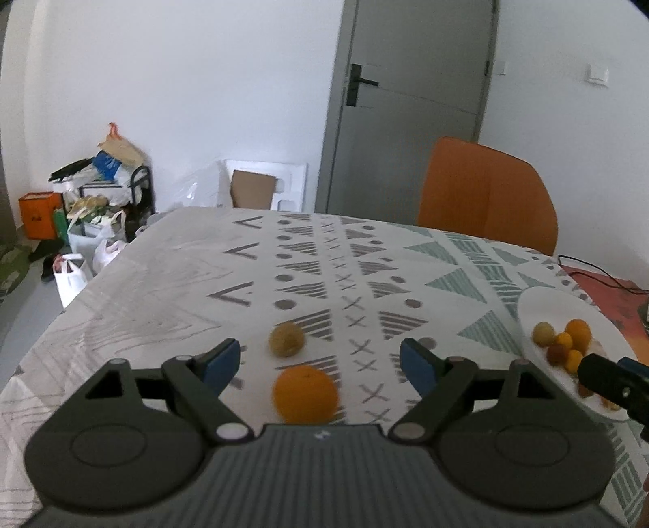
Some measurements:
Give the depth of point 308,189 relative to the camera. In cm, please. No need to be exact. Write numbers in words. one hundred sixty-six centimetres
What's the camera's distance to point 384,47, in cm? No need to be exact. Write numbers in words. one hundred twenty-four centimetres
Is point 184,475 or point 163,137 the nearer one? point 184,475
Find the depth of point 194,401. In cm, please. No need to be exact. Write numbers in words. seven centimetres
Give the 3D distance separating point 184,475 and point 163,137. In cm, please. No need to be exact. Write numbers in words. one hundred eighty-four centimetres
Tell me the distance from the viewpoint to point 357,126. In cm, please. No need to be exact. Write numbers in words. one hundred forty-eight centimetres
